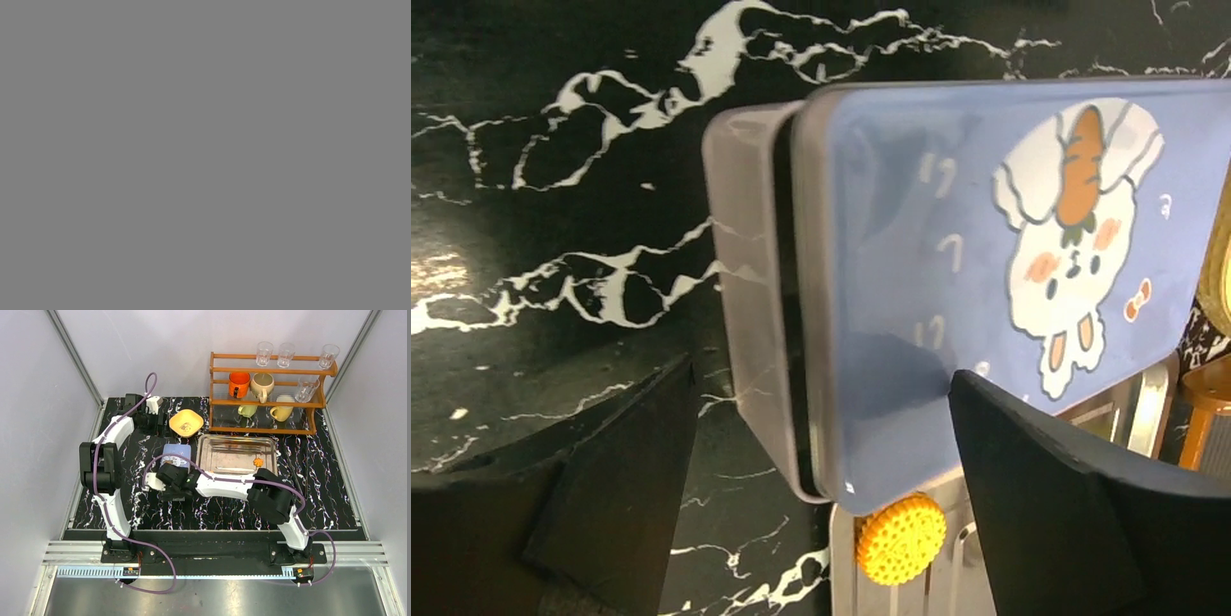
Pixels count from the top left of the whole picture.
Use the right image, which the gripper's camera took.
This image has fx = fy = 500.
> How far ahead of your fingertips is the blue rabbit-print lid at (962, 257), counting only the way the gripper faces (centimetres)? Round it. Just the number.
2
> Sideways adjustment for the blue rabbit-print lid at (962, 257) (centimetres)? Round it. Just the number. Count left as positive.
-4
